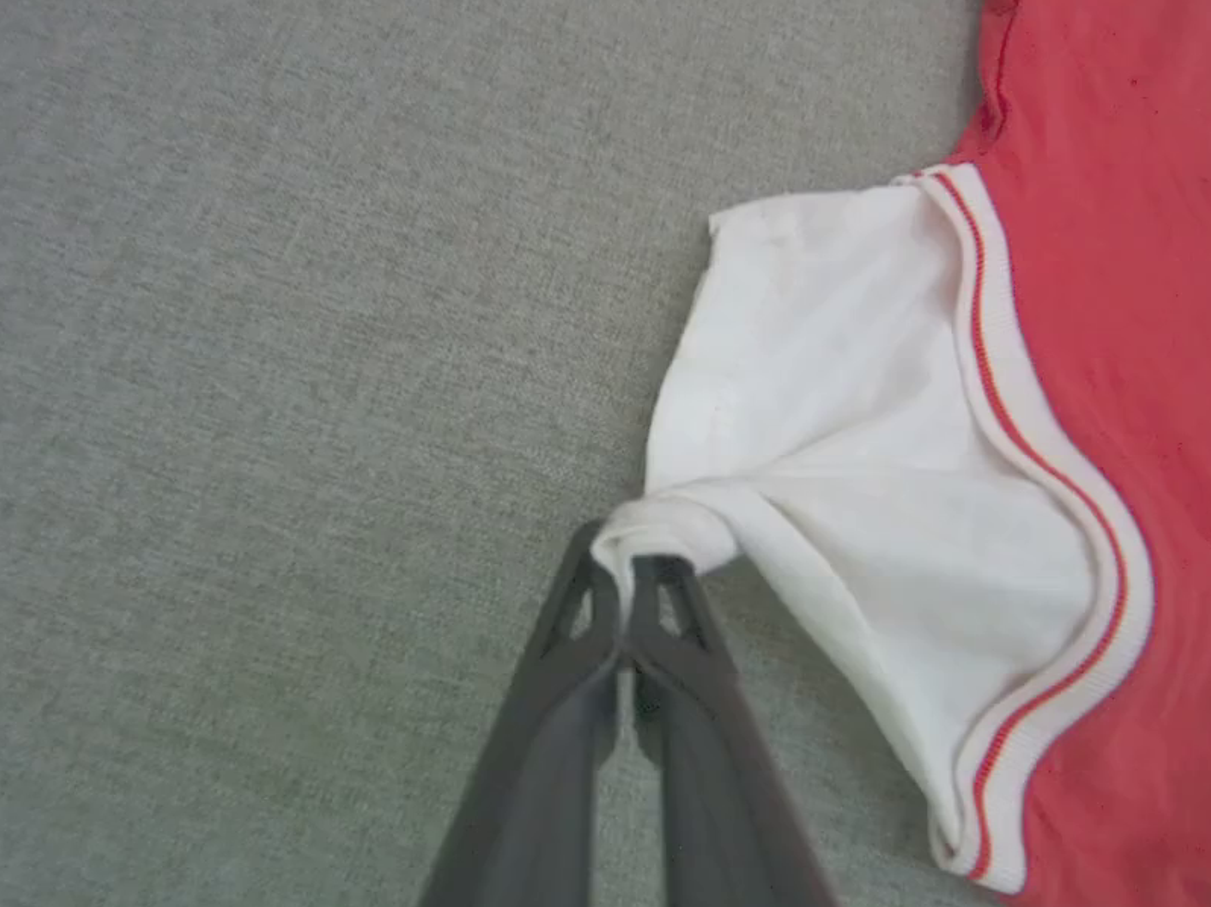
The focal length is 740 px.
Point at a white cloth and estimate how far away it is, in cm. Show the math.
Pixel: (824, 467)
Opposite edges: (689, 322), (1073, 633)
Span in pixels = √((1073 - 689)² + (633 - 322)²) = 494 px
Real span ≈ 9.5 cm
Distance from the camera = focal length · real span / span in pixels = 740 · 9.5 / 494 = 14.2 cm
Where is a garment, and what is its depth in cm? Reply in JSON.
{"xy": [1128, 472], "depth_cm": 15.9}
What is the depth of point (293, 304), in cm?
13.9
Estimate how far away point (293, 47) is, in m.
0.155
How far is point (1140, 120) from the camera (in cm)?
20.7
